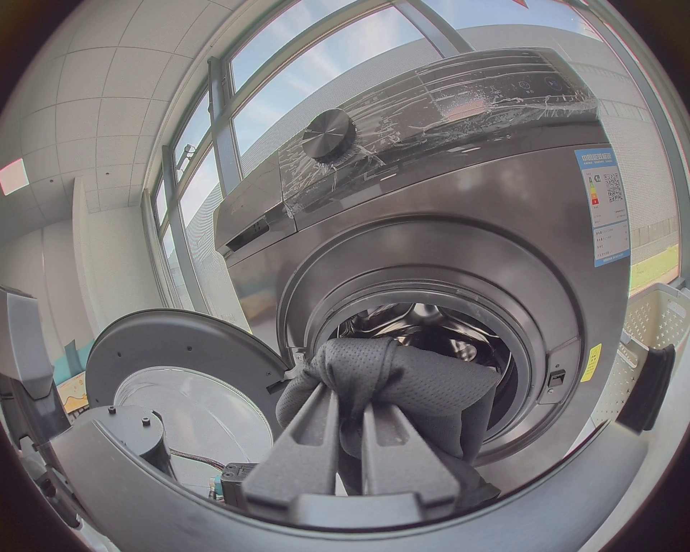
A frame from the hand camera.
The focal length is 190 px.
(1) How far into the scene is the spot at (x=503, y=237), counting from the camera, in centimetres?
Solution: Approximately 13.3 cm.
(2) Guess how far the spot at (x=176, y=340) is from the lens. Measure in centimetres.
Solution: Around 20.7 cm.
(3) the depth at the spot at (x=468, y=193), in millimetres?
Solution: About 136 mm from the camera.
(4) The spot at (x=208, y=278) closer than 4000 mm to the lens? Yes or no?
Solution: Yes.
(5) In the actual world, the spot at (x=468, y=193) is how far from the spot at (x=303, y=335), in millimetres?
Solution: 284 mm
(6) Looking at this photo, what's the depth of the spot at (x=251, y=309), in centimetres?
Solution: It's 32.7 cm away.
